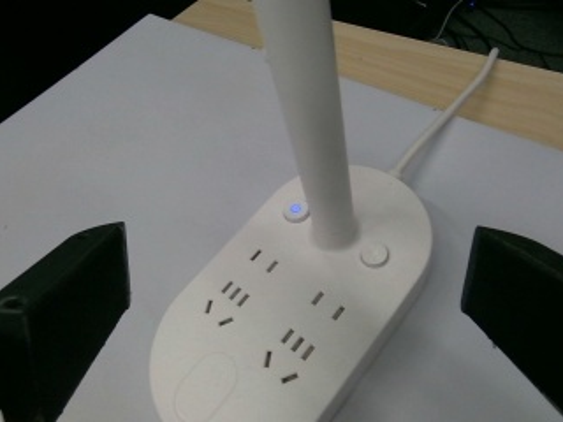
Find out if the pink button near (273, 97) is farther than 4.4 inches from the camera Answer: I can't find the pink button in this picture.
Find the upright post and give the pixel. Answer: (315, 123)
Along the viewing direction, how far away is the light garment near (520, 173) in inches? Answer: I don't see any light garment in this image.
